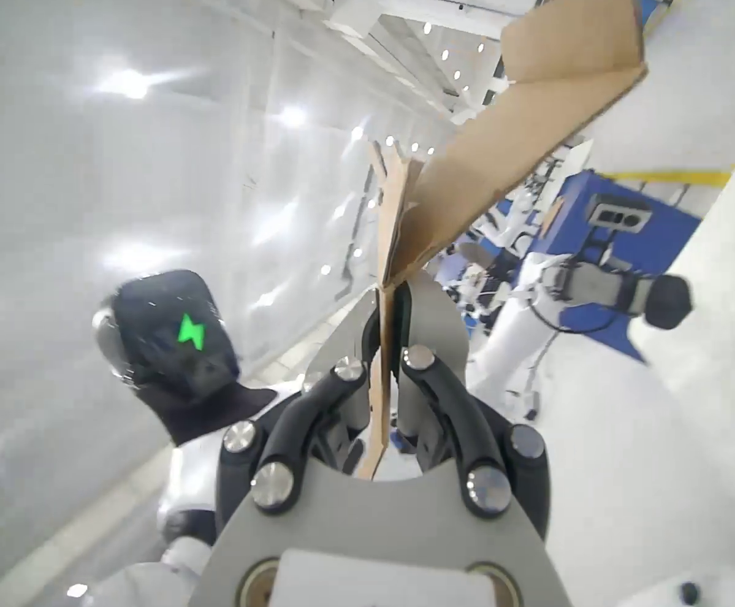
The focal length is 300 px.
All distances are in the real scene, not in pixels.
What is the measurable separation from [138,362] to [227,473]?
1.535 feet

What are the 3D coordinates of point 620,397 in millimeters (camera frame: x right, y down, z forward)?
(1375, 512, 1527)

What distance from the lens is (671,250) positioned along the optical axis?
39.24 inches

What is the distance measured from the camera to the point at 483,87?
612.7cm

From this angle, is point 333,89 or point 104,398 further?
point 333,89

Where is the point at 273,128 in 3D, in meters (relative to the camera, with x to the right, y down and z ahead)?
(-1.313, -2.515, 4.125)

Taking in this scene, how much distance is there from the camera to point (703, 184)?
67.02 inches

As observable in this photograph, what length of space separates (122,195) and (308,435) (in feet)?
13.618

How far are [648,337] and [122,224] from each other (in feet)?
14.015

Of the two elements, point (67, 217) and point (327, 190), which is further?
point (327, 190)

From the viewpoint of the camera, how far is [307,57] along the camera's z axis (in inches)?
160.52

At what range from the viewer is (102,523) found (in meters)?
3.504

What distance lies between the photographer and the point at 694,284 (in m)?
0.517

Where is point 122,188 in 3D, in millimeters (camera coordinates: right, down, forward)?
(-2610, -1221, 3047)

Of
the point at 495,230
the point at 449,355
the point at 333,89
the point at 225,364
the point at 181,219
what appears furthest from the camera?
the point at 333,89

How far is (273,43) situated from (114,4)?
1.824 meters

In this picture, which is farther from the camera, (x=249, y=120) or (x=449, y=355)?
(x=249, y=120)

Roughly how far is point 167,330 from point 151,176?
12.385 ft

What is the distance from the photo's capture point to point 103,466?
3.693 metres

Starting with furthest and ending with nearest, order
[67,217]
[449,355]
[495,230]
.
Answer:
[67,217], [495,230], [449,355]

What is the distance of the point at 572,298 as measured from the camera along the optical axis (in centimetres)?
36.2

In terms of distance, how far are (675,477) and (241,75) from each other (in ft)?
16.781

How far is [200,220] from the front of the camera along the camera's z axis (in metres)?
3.832
